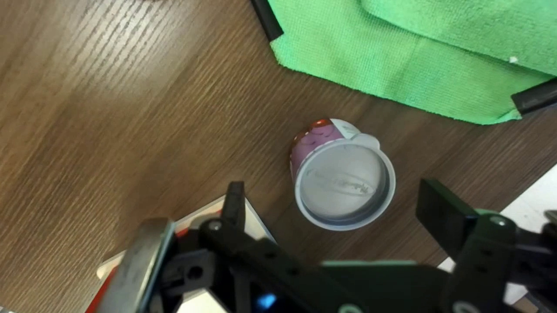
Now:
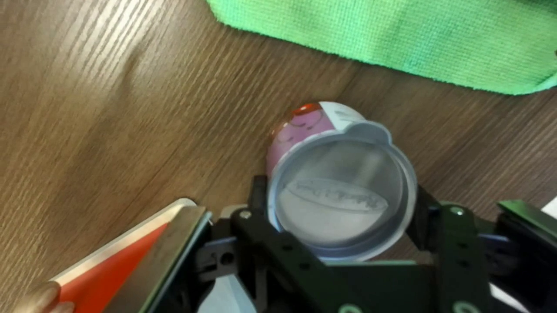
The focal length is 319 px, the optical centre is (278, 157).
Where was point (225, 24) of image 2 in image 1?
[283, 66]
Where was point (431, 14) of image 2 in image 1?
[426, 67]
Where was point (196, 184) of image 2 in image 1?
[245, 180]
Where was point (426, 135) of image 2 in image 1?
[419, 150]
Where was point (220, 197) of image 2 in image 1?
[263, 191]
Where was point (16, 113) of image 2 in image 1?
[119, 120]
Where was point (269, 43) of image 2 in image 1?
[311, 80]
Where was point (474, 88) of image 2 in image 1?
[454, 118]
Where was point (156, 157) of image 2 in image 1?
[218, 158]
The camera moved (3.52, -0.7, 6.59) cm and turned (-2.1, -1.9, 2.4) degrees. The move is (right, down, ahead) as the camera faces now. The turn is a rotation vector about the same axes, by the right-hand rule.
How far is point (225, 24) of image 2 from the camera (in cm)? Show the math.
Same point in image 1: (283, 66)
Lens distortion: small
With the camera's turn undone = (283, 66) rotated by (2.1, 1.9, -2.4) degrees = (290, 53)
Disparity in x = 290 − 225 = 65 px
Pixels from centre = 290 − 278 = 12 px
Depth = (focal length × move right − pixels from centre × move ahead) / disparity = (319 × 3.52 − 12 × 6.59) / 65 = (1122.88 − 79.08) / 65 = 1043.8 / 65 = 16.1 cm
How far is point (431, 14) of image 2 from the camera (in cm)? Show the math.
Same point in image 1: (426, 67)
Lens distortion: small
With the camera's turn undone = (426, 67) rotated by (2.1, 1.9, -2.4) degrees = (437, 46)
Disparity in y = 46 − 14 = 32 px
Pixels from centre = 46 − 157 = -111 px
Depth = (focal length × move down − pixels from centre × move ahead) / disparity = (319 × (-0.7) − (-111) × 6.59) / 32 = (-223.3 − (-731.49)) / 32 = 508.19 / 32 = 15.9 cm
